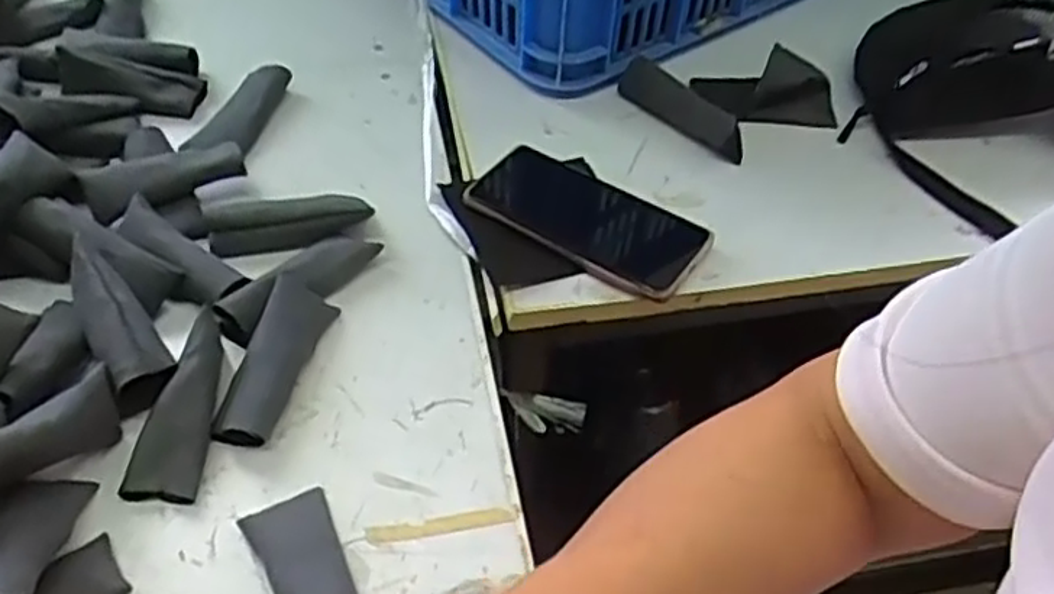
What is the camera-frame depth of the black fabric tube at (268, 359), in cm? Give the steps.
Edges: (298, 274), (224, 443)
True span across the view ≈ 10.5 cm
Apparent span = √((298 - 224)² + (443 - 274)²) = 184 px
Focal length ≈ 880 px
Depth = focal length × true span / apparent span = 880 × 10.5 / 184 = 50.2 cm
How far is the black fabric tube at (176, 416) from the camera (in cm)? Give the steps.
Edges: (208, 306), (138, 501)
True span across the view ≈ 11.2 cm
Apparent span = √((208 - 138)² + (501 - 306)²) = 207 px
Depth = focal length × true span / apparent span = 880 × 11.2 / 207 = 47.6 cm
